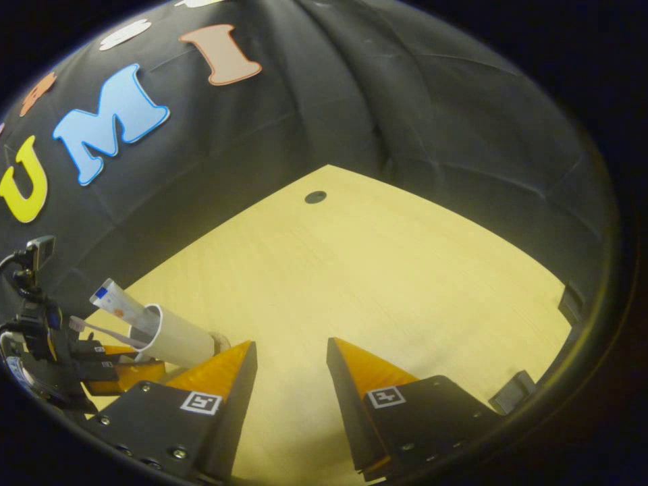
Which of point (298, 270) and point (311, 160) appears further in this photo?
point (311, 160)

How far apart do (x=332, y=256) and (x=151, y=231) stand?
0.53 m

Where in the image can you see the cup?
(181, 338)

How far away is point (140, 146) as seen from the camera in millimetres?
365

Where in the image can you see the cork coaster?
(220, 343)

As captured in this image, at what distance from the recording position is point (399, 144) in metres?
0.56

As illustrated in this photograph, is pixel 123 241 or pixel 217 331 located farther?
pixel 123 241

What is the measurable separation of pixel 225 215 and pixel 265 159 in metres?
0.22

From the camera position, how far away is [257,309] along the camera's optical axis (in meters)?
0.30

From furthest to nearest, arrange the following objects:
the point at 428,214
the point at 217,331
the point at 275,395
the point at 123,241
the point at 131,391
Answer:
the point at 123,241, the point at 428,214, the point at 217,331, the point at 275,395, the point at 131,391

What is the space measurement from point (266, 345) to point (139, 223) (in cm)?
54.4

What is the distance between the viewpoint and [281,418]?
15.8 centimetres

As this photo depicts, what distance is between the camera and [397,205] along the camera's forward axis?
41.5 centimetres

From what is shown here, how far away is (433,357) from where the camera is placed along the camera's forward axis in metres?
0.19

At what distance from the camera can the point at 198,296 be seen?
36.7 centimetres

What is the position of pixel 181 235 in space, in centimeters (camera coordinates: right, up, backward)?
(-40.7, 3.6, -55.2)

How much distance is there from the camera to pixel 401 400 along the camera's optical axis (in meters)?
0.06

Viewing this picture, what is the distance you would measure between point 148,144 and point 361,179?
0.55 metres

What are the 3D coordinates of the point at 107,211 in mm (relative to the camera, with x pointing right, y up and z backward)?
(-597, 128, -400)
